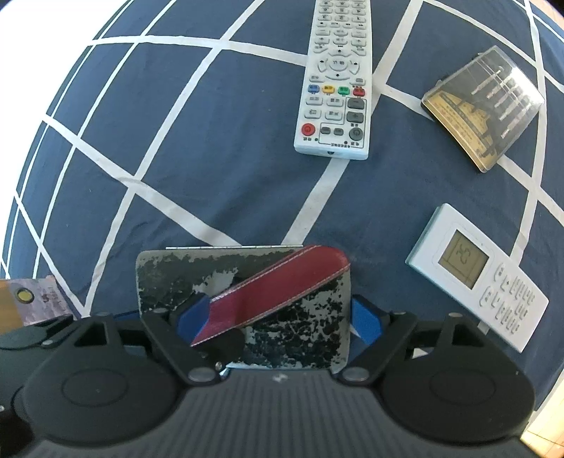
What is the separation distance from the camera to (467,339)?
6.7 cm

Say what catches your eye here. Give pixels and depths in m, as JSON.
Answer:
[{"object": "screen", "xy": [475, 274], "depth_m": 0.126}, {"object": "white TV remote", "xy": [335, 78], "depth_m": 0.151}]

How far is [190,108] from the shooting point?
199mm

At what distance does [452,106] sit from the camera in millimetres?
144

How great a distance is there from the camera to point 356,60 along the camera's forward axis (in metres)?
0.148

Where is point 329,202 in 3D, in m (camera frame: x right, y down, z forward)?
(0.032, -0.021, 0.167)

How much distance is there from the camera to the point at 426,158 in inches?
6.02

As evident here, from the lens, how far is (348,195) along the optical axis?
16.4cm

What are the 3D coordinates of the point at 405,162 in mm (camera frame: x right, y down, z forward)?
(84, -48, 156)

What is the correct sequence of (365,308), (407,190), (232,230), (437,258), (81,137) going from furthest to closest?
1. (81,137)
2. (232,230)
3. (407,190)
4. (437,258)
5. (365,308)

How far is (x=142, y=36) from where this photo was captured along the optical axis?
23.4 cm

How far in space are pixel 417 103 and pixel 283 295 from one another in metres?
0.163

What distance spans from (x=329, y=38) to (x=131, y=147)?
0.654 ft

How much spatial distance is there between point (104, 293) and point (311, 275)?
207 mm

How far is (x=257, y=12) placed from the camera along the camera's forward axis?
194mm

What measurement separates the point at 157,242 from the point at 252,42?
19.6 cm

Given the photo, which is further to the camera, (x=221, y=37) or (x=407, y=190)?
(x=221, y=37)
